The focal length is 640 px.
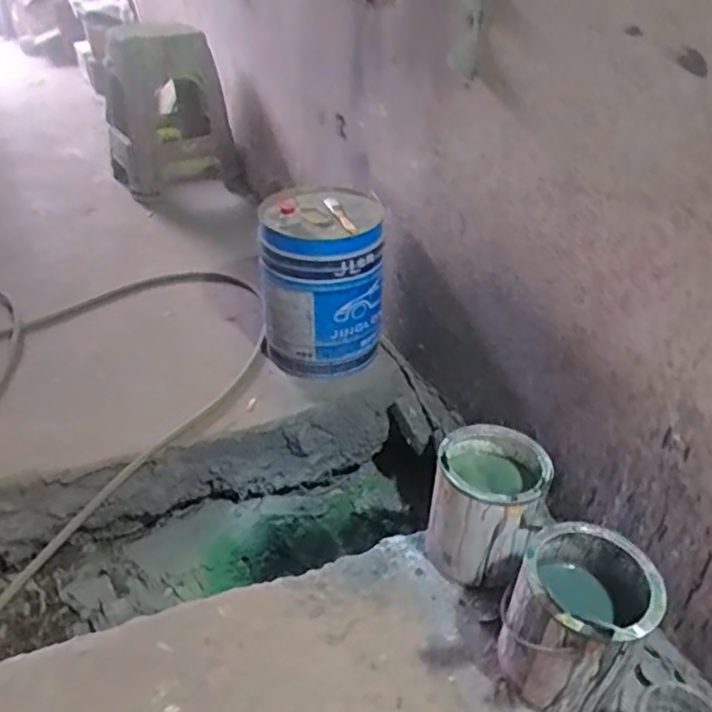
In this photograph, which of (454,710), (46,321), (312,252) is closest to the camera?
(454,710)

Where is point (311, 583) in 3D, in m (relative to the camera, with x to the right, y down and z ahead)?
(-0.068, 0.353, 1.002)

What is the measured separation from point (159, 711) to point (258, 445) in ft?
1.875

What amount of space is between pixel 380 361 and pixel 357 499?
1.078ft

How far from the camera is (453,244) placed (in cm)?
121.7

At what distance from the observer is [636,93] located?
0.774 m

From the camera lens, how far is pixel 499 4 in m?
0.970

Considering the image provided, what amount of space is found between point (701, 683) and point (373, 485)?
0.805m

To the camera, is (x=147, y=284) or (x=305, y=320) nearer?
(x=305, y=320)

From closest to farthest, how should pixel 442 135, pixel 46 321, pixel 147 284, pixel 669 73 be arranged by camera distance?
pixel 669 73 < pixel 442 135 < pixel 46 321 < pixel 147 284

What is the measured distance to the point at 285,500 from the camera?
1438 millimetres

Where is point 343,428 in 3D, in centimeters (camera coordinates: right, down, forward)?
(-2.7, 15.9, 142.1)

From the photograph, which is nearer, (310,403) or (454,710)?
(454,710)

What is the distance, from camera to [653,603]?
76.7cm

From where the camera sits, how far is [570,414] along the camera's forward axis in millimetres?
1040

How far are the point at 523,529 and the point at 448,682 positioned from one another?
0.765ft

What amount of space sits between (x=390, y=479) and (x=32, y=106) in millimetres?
1877

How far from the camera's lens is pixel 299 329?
137.3cm

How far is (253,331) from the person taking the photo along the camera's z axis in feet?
5.498

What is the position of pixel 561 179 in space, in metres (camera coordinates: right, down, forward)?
(0.297, -0.255, 0.930)

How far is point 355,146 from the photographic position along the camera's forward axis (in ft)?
4.881

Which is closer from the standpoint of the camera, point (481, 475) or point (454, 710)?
point (454, 710)

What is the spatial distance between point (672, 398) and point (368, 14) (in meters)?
0.972
